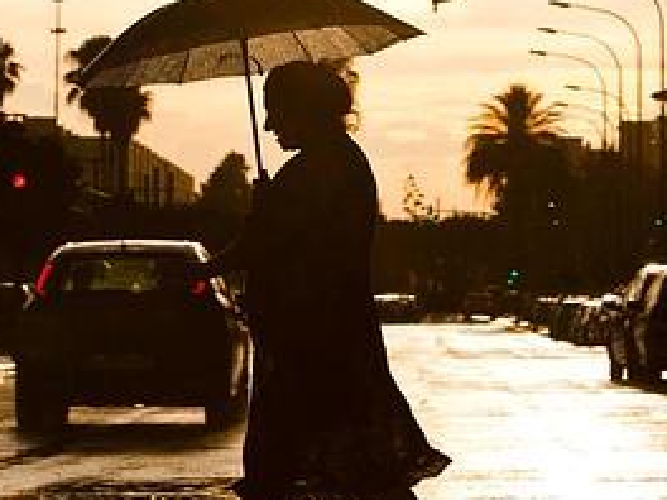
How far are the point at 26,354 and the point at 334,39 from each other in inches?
522

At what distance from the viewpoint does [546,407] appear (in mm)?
30971

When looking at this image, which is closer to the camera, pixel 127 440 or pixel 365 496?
pixel 365 496

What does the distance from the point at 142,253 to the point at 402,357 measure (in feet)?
109

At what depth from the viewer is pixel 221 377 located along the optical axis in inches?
1022

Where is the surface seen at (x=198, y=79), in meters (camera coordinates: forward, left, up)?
(12.61, 0.54, 0.68)

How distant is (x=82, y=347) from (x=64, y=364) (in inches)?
8.0

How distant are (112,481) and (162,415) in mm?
11209

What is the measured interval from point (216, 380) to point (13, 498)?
917cm

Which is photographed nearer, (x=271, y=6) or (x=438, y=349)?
(x=271, y=6)

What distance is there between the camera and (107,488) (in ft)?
58.2

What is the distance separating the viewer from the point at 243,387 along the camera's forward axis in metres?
28.6

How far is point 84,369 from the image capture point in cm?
2554

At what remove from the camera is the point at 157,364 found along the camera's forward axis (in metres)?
25.5

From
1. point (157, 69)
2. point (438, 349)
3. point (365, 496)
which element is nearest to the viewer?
point (365, 496)

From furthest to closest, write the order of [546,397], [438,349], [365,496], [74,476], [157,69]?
[438,349] > [546,397] > [74,476] > [157,69] > [365,496]

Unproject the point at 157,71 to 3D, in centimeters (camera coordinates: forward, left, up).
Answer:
(1248, 69, 70)

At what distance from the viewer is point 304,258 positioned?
34.3ft

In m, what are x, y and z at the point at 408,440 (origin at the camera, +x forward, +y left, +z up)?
(10.55, -0.25, -0.63)

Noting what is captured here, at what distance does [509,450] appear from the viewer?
22185 millimetres

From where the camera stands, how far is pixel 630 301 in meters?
40.8

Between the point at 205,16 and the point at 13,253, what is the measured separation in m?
61.1
